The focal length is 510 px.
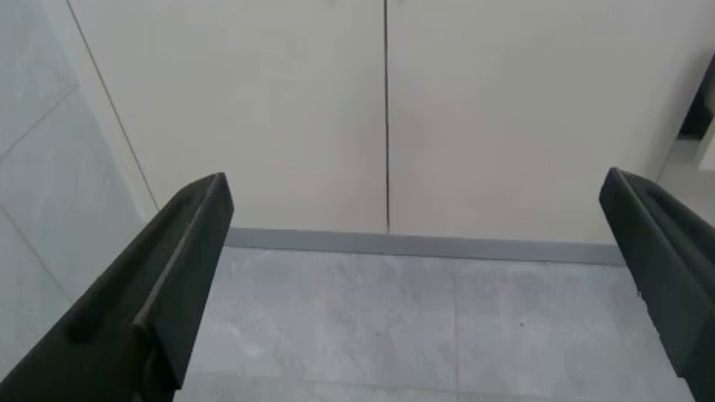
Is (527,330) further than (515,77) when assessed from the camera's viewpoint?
Yes

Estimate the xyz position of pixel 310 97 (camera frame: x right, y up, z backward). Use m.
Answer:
(-0.066, 0.150, -0.734)

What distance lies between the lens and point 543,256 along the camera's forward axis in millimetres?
989

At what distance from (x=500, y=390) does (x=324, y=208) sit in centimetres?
42.9

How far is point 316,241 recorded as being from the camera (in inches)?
40.52

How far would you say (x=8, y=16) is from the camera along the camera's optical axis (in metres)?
0.620

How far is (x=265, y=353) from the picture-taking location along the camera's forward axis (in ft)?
2.930

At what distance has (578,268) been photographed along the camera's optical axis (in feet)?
3.200

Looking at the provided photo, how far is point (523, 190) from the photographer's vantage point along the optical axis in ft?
2.678

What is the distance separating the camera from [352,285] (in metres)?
0.987

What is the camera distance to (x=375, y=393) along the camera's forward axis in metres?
0.825

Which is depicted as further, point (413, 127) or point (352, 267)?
point (352, 267)

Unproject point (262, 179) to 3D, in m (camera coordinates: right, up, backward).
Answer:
(-0.157, 0.036, -0.855)

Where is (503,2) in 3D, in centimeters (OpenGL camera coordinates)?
(18.0, 24.4, -60.7)

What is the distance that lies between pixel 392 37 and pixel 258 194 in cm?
37.3

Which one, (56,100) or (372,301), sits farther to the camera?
(372,301)

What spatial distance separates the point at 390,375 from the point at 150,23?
0.650 metres

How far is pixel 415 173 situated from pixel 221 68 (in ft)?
1.095

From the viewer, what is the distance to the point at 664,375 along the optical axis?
80.4cm

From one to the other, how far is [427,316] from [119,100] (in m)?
0.630

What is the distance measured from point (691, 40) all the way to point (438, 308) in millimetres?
586
